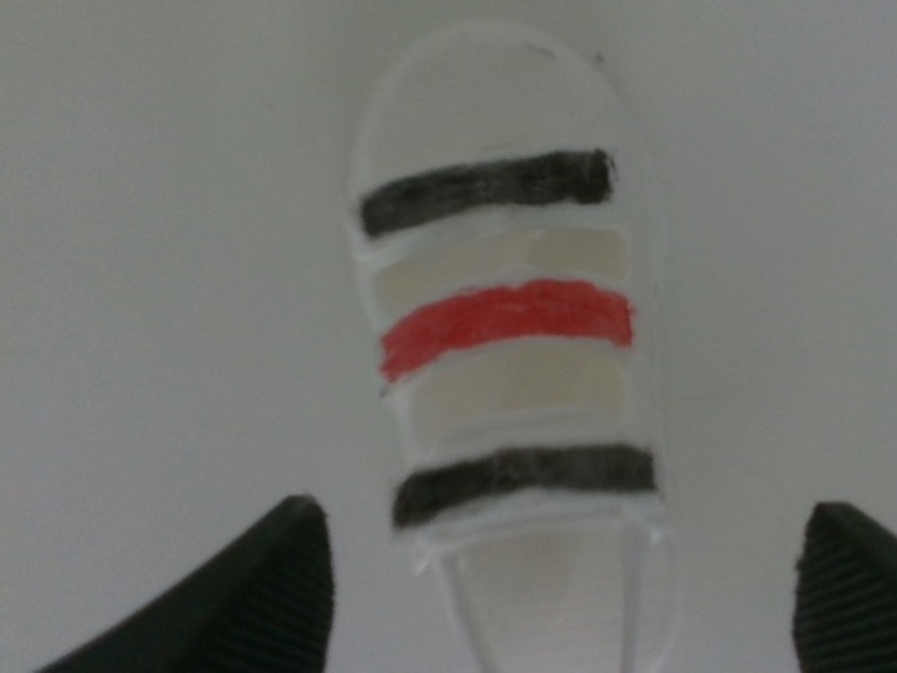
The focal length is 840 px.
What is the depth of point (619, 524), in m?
0.166
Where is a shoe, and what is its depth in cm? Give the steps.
Position in the image: (509, 356)
Edges: (380, 360), (653, 340)
Apparent span = √((653 - 380)² + (360 - 340)²) = 274 px
Physical span ≈ 5.3 cm
Distance from the camera = focal length × physical span / apparent span = 840 × 5.3 / 274 = 16.2 cm
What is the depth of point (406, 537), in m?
0.166
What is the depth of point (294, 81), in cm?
16.0
